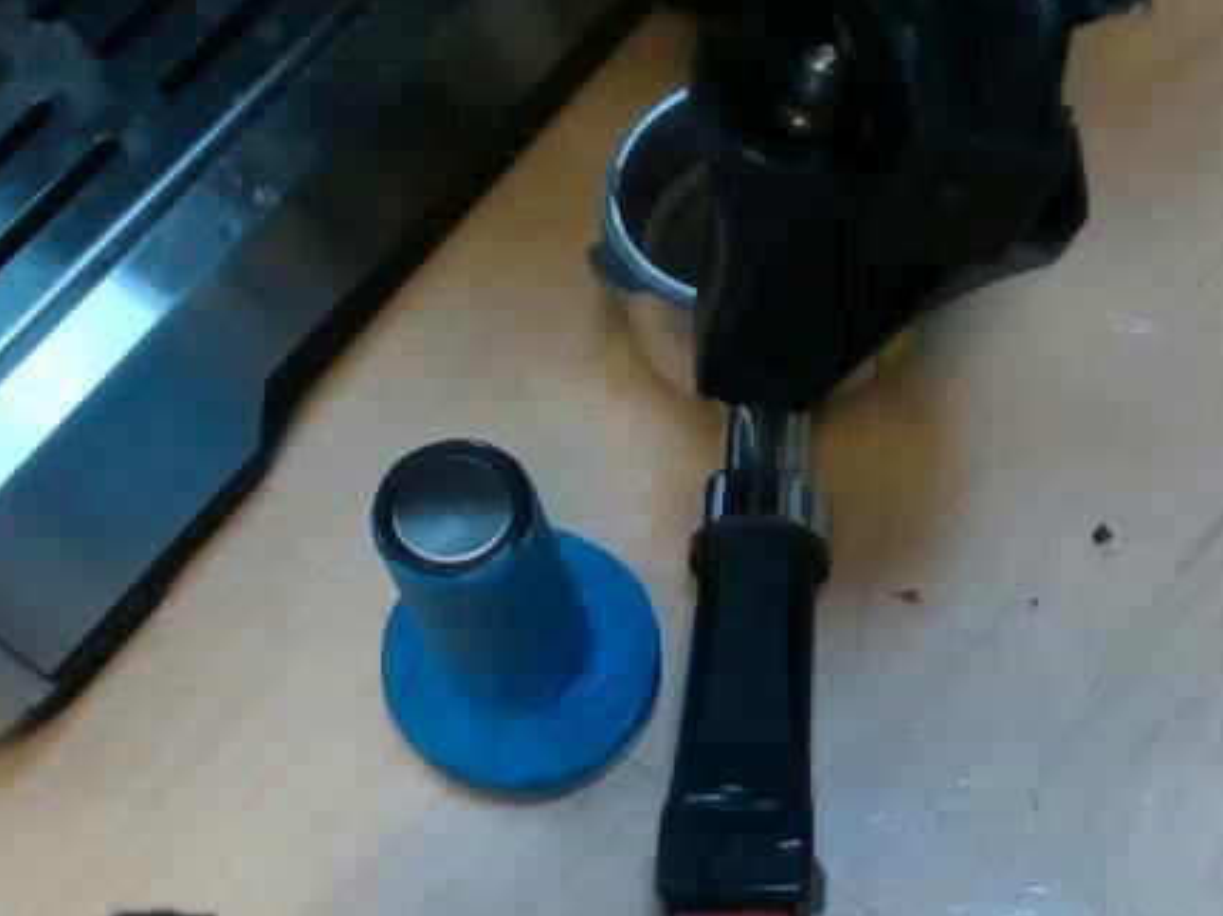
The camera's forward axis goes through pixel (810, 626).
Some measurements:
Input: What are the camera-frame x, y, z coordinates of the blue tamper, in mm? The axes are x right, y down, z forward.
Output: (-47, 2, 277)
Input: Where is the glossy black handle located with respect to the camera? Answer as x, y, z in mm, with axes x right, y down, z forward.
Output: (-12, 37, 281)
